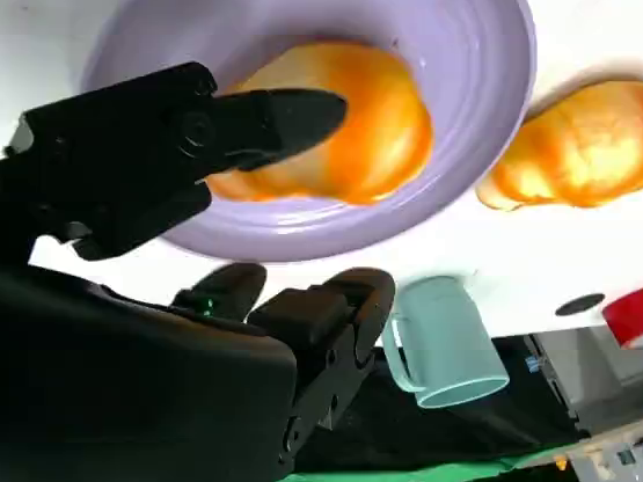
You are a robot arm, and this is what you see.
What's the depth of the plate seen at (455, 30) in this frame?
a. 18.6 cm
b. 26.5 cm
a
What's the camera's distance to pixel (158, 286)?
a. 19.3 cm
b. 32.5 cm
b
I'd like the distance from the camera to pixel (576, 265).
a. 43.5 cm
b. 22.7 cm
a
